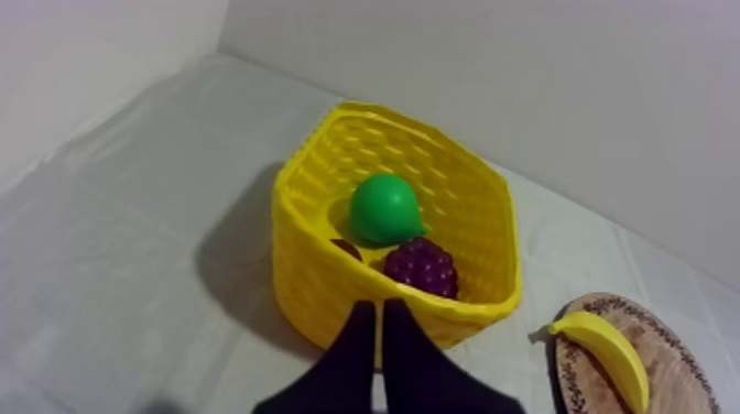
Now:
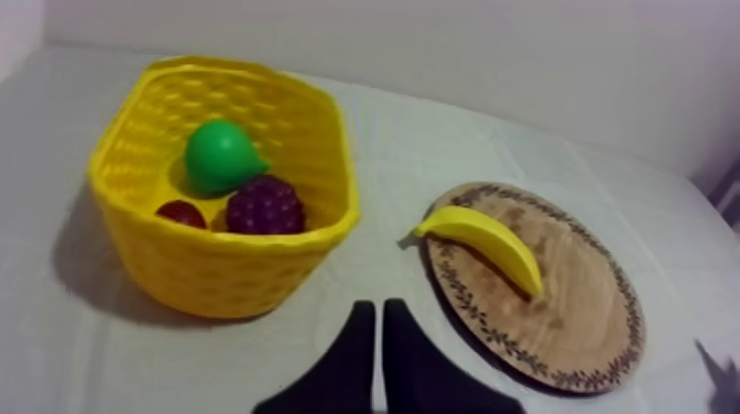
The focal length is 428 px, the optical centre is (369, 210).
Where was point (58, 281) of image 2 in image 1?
[194, 277]
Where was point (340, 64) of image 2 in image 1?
[503, 149]
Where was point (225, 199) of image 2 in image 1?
[383, 251]
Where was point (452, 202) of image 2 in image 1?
[584, 307]
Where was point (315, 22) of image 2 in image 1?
[489, 102]
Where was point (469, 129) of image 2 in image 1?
[608, 240]
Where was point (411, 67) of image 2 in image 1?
[567, 167]
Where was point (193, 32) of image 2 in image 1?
[370, 81]
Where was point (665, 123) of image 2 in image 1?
out of view
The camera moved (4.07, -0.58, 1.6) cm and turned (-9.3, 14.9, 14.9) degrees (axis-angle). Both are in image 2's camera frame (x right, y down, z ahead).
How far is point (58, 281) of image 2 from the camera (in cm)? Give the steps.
Same point in image 1: (194, 277)
Lens distortion: too large to triangulate
Depth ≈ 28.5 cm
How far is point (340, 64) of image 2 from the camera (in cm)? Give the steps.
Same point in image 1: (503, 149)
Lens distortion: too large to triangulate
Depth ≈ 61.3 cm
